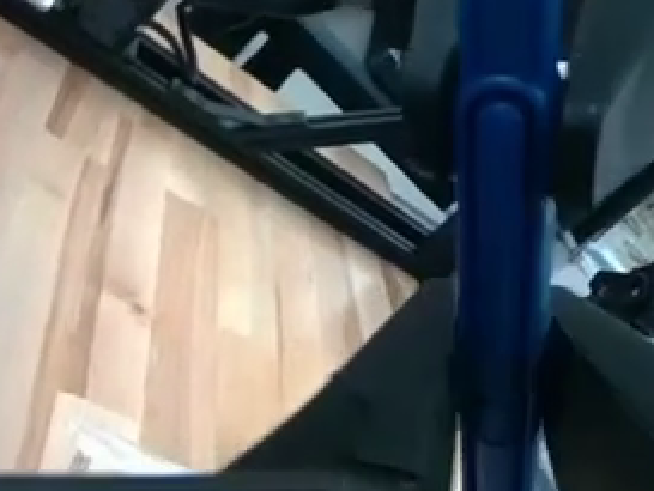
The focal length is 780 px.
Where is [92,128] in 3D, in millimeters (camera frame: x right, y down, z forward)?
(-156, -80, 543)

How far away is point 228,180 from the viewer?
0.628m

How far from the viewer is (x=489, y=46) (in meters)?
0.071

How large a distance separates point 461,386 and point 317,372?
1.482 feet

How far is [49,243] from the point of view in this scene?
17.39 inches

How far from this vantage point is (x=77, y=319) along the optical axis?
41.9cm

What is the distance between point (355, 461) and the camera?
62 millimetres

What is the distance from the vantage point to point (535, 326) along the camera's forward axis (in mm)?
85

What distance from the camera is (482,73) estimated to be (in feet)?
0.235

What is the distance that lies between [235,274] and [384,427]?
0.481m

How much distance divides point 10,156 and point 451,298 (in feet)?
1.374

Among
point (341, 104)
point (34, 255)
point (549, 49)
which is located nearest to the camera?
point (549, 49)

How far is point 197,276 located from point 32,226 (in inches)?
4.35

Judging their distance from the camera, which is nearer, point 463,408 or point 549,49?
point 549,49

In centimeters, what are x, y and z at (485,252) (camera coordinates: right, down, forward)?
(1.7, 0.1, 8.0)

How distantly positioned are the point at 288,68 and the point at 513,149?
86.6cm

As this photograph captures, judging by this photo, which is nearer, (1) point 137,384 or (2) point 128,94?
(1) point 137,384

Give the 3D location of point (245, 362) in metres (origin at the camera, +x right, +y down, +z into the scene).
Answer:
(-0.047, 0.070, 0.489)

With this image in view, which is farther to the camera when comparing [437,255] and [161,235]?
[437,255]

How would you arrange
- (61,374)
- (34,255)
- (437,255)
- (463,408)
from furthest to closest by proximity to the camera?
(437,255)
(34,255)
(61,374)
(463,408)

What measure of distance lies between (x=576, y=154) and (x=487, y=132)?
0.010 meters

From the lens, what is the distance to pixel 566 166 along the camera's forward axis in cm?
7.7

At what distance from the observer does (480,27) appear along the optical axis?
2.77 inches
